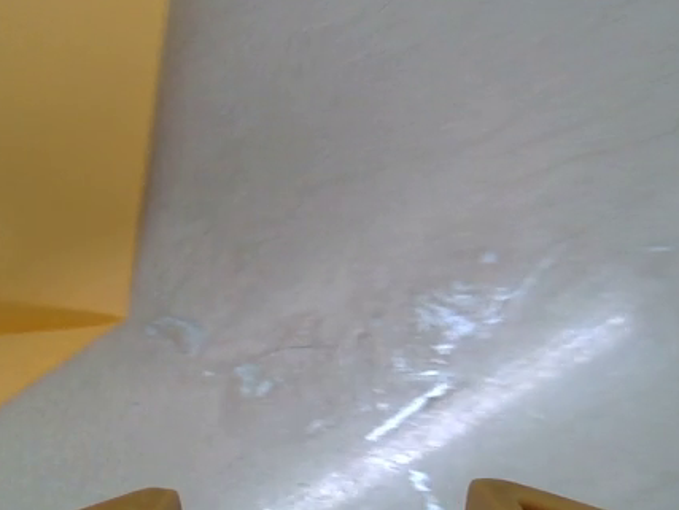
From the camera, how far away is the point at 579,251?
0.171 meters

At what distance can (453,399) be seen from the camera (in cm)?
17.1

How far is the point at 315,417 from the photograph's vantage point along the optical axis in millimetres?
167

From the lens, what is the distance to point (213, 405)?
6.39 inches

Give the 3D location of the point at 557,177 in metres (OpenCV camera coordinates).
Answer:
(0.058, -0.020, 0.167)

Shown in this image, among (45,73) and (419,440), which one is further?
(419,440)

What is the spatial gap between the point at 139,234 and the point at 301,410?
0.063 meters

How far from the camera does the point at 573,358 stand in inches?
6.88

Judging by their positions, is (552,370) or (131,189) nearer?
(131,189)

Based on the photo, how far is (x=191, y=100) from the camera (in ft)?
0.499

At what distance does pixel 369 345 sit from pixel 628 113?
0.302 ft

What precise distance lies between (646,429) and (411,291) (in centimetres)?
8.3

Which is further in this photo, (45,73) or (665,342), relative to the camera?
(665,342)

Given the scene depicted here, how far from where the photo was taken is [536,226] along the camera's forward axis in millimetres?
168

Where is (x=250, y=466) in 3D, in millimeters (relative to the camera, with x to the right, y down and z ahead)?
(-24, 58, 166)

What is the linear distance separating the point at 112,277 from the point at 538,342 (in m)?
0.115

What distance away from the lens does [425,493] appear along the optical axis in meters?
0.174

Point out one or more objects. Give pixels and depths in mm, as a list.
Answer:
- beige tabletop (527,145): 165 mm
